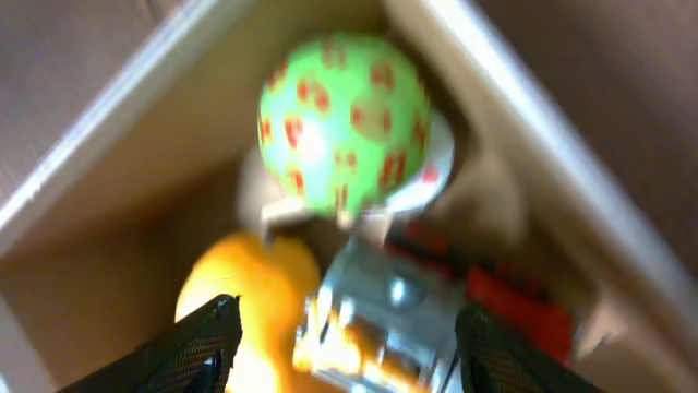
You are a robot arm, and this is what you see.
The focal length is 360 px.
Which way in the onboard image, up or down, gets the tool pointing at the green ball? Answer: up
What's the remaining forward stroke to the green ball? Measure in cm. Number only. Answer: 4.9
